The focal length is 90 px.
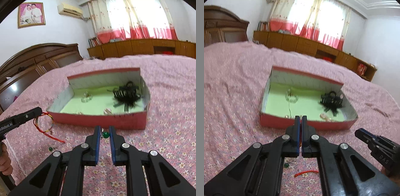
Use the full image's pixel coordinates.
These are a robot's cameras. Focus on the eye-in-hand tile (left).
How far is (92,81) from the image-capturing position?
331 millimetres

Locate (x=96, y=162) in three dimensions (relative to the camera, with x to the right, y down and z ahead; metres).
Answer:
(-0.002, 0.049, 0.058)

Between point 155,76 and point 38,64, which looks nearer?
point 155,76

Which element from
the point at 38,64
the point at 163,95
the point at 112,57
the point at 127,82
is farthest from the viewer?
the point at 112,57

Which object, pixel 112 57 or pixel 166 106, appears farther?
pixel 112 57

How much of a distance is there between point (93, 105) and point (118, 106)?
0.080 m

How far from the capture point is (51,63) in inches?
46.35

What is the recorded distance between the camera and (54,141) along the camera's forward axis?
207 millimetres

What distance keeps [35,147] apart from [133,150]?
26.6 centimetres

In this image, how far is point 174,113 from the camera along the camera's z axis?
0.519ft

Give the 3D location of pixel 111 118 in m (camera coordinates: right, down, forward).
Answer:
(0.026, 0.039, 0.172)

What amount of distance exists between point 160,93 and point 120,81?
5.35 inches

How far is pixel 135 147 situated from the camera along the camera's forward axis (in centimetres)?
13.8

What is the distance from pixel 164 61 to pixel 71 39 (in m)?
1.950

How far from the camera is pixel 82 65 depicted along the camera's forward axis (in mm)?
1072

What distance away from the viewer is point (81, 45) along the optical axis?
6.690ft
